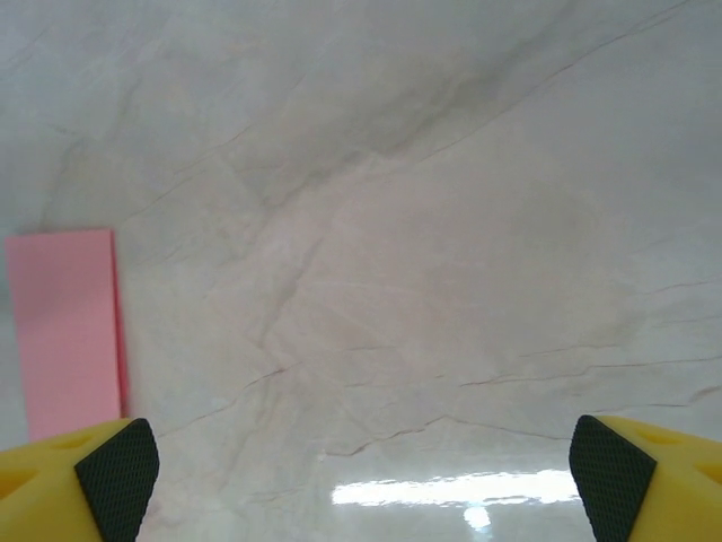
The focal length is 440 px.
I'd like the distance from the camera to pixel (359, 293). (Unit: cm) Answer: about 20.3 cm
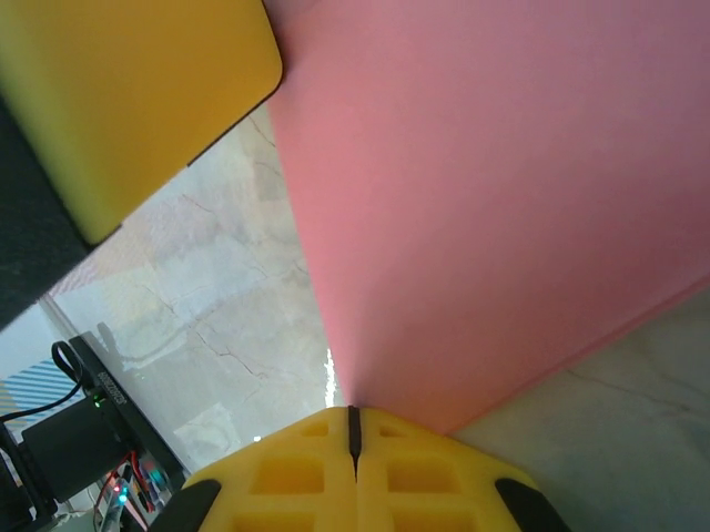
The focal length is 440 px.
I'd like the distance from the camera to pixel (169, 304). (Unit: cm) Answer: about 16.4 cm
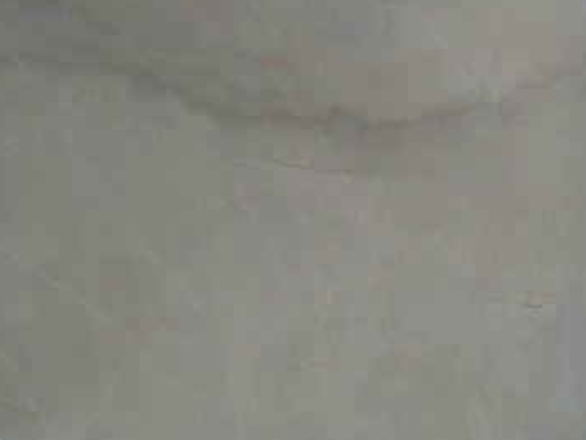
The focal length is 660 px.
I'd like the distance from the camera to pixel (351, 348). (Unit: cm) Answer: about 19.8 cm
